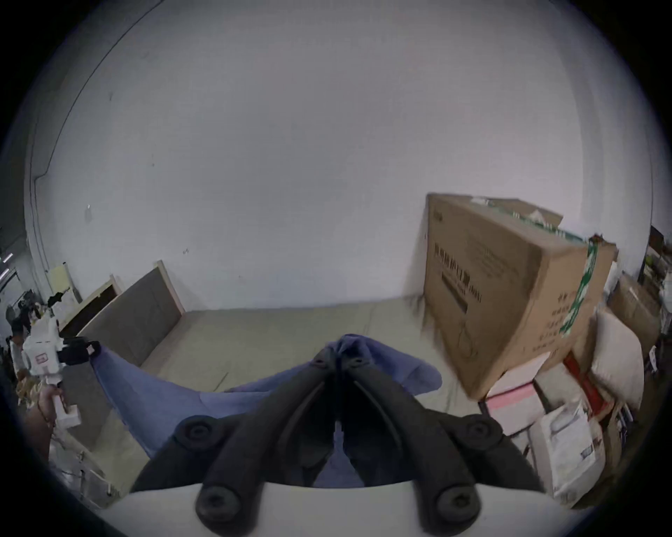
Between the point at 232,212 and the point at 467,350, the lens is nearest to the point at 467,350.
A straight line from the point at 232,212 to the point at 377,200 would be 0.657 m long.
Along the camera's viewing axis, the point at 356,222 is 0.836 m out.
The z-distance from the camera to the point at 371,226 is 0.838 m.
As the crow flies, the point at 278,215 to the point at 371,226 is 0.409 m.
